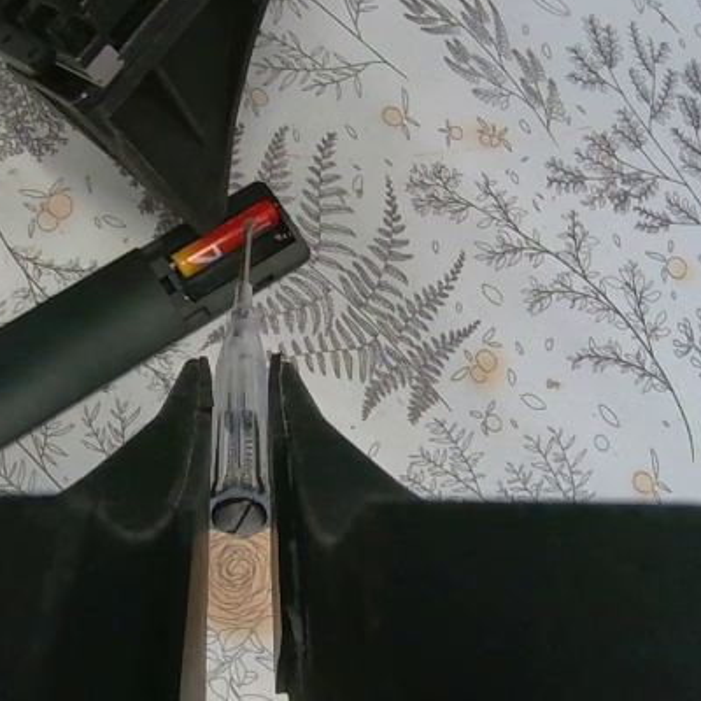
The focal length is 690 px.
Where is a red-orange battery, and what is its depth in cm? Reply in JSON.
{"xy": [228, 237], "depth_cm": 25.7}
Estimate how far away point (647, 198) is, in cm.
28.9
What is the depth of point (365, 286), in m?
0.272
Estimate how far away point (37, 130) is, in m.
0.270
